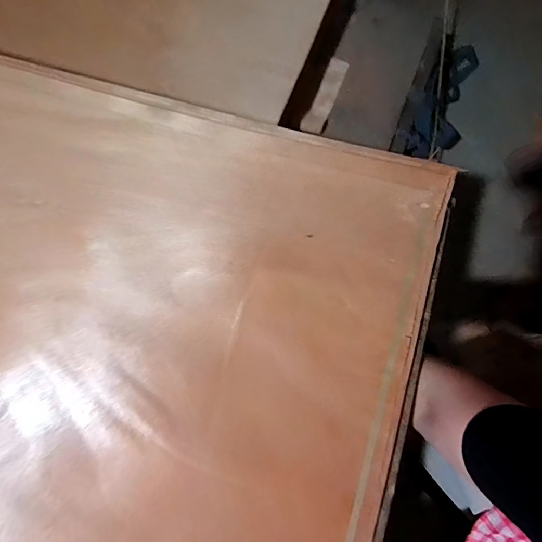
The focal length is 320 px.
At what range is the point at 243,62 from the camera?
712 millimetres

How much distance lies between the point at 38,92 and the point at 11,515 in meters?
0.452

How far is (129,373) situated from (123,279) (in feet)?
0.309

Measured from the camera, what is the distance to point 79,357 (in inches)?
12.41

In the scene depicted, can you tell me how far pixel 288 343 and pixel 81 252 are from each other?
0.239m

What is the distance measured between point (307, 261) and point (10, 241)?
31.7 centimetres

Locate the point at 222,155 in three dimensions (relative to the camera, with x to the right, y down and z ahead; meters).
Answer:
(-0.055, -0.131, 0.363)

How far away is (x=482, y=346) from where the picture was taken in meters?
0.850

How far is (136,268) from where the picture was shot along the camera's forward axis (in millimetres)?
334

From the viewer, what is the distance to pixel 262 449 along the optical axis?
30.8 centimetres

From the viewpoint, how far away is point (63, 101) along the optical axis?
1.260ft

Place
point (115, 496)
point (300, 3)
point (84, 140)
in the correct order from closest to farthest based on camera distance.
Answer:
point (115, 496) → point (84, 140) → point (300, 3)

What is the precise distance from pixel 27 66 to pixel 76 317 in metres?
0.325

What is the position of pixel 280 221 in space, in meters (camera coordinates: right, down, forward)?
(0.010, -0.054, 0.351)

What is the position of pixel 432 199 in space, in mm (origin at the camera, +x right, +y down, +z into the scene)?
(170, -75, 336)

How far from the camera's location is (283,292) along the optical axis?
1.101 feet

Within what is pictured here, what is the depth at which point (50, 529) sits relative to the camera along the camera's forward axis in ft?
0.963

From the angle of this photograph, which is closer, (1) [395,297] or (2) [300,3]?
(1) [395,297]

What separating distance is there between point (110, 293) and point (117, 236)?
6.3 cm

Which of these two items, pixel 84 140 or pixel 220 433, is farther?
pixel 84 140

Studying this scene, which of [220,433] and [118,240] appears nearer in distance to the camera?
[220,433]

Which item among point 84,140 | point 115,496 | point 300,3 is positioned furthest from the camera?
point 300,3

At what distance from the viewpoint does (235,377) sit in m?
0.317
